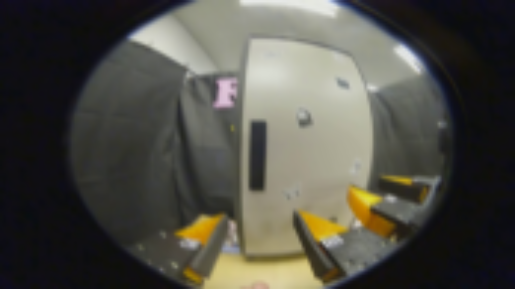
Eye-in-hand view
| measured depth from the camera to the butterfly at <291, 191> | 27.5cm |
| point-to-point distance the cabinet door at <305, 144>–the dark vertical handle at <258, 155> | 10.7cm |
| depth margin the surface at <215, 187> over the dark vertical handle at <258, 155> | 63.7cm |
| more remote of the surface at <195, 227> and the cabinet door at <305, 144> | the cabinet door at <305, 144> |
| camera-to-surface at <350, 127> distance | 26.2cm |
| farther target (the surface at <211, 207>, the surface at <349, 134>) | the surface at <211, 207> |
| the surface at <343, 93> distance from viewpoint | 25.8cm |
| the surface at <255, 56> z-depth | 25.6cm |
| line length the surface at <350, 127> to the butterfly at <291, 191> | 23.5cm |
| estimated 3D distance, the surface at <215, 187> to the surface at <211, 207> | 21.7cm |
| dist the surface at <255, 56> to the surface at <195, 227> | 39.7cm |
